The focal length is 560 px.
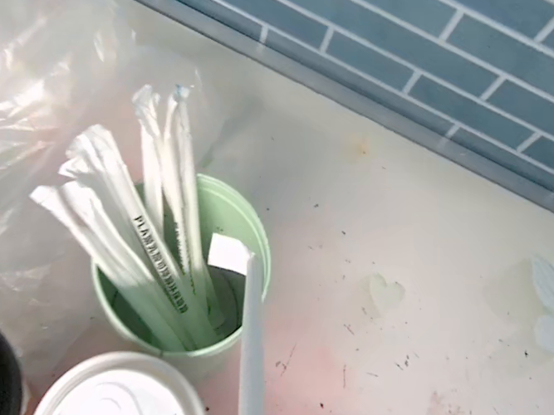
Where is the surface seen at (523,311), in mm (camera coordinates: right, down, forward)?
(230, 92, 546)

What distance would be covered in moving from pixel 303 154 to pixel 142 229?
25.0cm

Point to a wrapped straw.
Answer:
[252, 381]

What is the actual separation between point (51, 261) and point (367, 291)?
0.280 metres

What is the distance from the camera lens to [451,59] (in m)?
0.524

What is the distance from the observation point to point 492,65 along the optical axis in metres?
0.513

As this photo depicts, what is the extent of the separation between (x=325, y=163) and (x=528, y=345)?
24.4 cm

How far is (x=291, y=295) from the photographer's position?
0.500 metres

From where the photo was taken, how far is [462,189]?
1.899 feet

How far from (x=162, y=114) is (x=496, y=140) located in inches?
15.70

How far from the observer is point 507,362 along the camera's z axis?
524mm

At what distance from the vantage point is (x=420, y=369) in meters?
0.503

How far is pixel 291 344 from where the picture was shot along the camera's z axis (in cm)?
48.4

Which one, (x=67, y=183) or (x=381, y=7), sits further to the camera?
(x=381, y=7)

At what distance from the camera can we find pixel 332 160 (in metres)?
0.558

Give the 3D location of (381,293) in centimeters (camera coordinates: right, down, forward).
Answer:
(9.4, 7.4, 52.0)

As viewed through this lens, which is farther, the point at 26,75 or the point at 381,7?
the point at 381,7

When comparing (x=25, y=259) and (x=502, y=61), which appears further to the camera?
(x=502, y=61)
